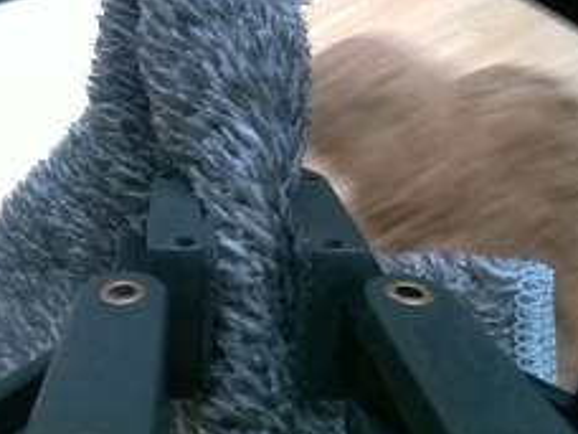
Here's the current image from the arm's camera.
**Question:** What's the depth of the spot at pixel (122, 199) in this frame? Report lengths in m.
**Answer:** 0.122

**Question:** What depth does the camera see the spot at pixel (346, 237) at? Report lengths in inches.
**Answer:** 3.5

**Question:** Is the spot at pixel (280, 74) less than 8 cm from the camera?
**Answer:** no

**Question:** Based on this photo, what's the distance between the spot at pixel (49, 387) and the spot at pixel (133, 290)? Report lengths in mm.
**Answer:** 22

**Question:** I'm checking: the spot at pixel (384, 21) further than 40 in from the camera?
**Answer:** no

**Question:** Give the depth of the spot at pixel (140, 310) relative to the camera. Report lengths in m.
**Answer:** 0.070

